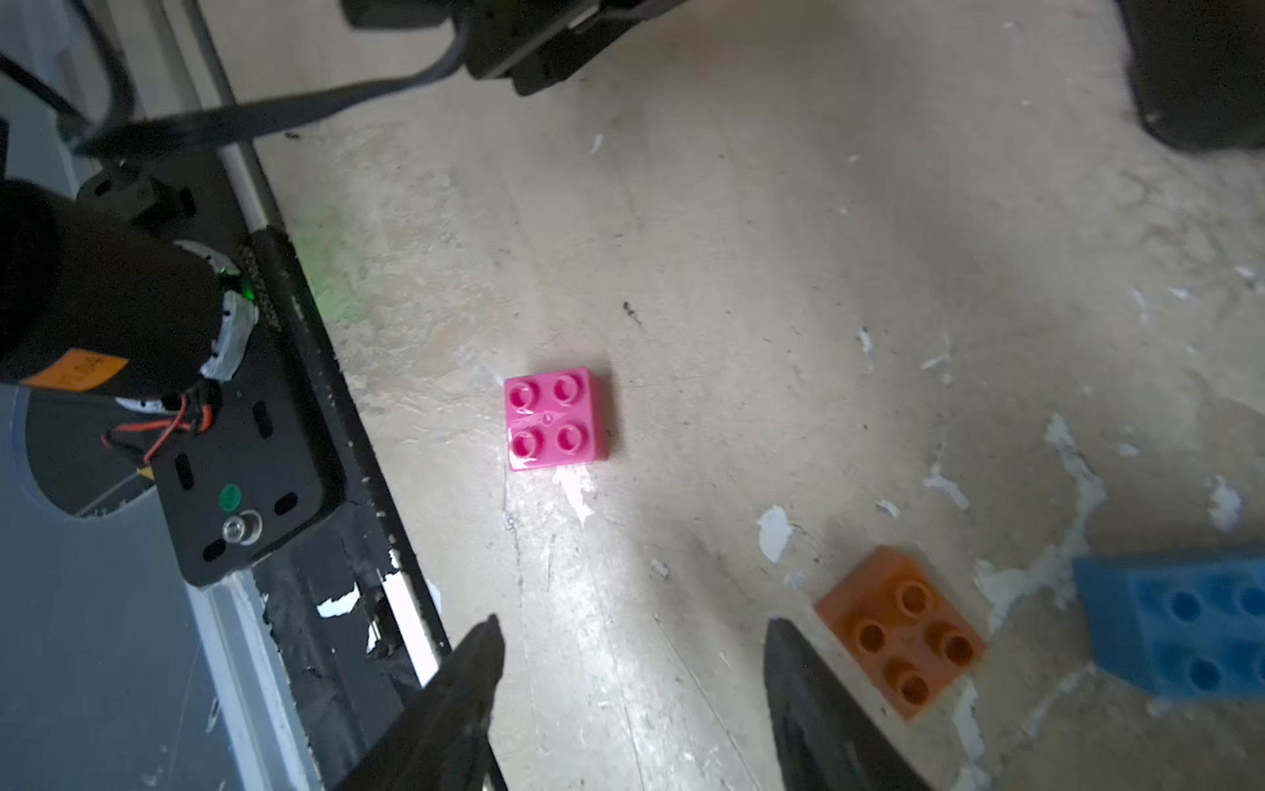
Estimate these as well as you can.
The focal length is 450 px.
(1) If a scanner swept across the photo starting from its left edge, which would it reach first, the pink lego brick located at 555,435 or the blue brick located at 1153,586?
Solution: The pink lego brick
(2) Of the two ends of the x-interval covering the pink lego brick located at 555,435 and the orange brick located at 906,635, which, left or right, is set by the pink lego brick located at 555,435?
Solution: Left
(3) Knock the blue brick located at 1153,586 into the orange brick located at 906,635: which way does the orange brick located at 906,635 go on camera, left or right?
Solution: Left
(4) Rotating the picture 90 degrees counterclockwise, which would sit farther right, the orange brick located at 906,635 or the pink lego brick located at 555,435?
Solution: The orange brick
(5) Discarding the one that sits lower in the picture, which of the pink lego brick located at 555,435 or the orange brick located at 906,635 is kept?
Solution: The pink lego brick
